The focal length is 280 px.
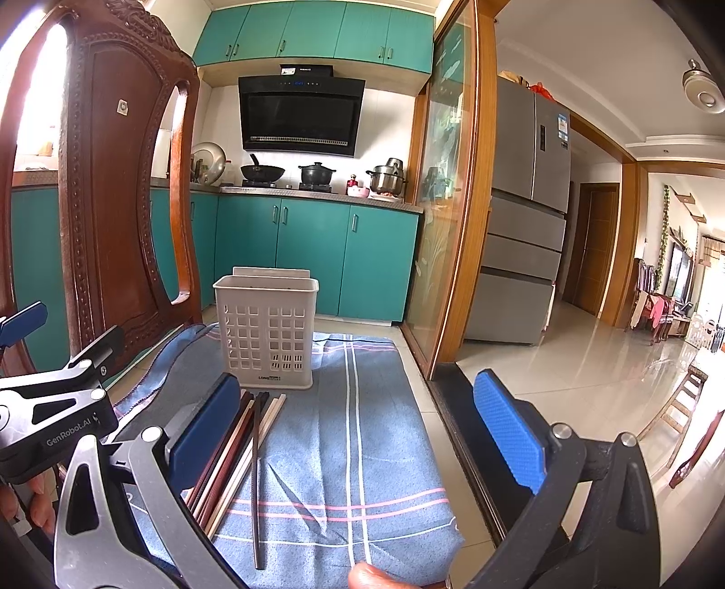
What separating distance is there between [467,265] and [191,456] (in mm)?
1314

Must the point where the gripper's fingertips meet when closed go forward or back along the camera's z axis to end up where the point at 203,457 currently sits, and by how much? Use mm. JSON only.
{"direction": "back", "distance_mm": 59}

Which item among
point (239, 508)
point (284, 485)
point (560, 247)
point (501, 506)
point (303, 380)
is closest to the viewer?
point (239, 508)

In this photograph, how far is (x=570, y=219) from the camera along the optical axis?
11.312ft

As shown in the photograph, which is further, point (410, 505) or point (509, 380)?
point (509, 380)

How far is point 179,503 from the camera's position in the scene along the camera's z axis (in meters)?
0.04

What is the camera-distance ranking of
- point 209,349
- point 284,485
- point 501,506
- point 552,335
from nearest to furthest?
point 284,485
point 209,349
point 501,506
point 552,335

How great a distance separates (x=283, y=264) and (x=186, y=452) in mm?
1681

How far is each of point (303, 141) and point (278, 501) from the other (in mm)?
2142

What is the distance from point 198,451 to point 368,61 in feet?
6.89

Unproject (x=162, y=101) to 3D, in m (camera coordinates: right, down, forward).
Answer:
(-0.326, -0.325, 0.293)

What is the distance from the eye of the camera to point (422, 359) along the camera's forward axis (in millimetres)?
1366

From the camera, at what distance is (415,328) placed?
1.59 meters

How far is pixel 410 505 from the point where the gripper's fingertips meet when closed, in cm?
18.0

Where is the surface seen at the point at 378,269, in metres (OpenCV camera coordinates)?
(0.126, -0.158, 1.720)

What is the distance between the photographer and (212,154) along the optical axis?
1485 millimetres

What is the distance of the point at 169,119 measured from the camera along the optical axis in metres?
1.34

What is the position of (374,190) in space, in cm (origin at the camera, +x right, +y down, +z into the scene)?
(12.3, -76.9, 193.9)

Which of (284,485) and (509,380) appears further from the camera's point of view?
(509,380)

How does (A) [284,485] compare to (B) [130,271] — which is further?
(B) [130,271]

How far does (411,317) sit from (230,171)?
1730mm

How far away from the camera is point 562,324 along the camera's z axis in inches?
97.23

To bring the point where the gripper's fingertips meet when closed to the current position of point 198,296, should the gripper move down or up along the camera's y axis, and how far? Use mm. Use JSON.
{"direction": "up", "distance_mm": 34}

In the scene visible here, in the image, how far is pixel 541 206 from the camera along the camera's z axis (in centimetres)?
150.1

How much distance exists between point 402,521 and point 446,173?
1.45 meters

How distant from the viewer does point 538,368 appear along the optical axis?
4.845 feet

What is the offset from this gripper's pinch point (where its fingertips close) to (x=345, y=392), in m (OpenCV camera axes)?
(-0.020, 0.105, 0.262)
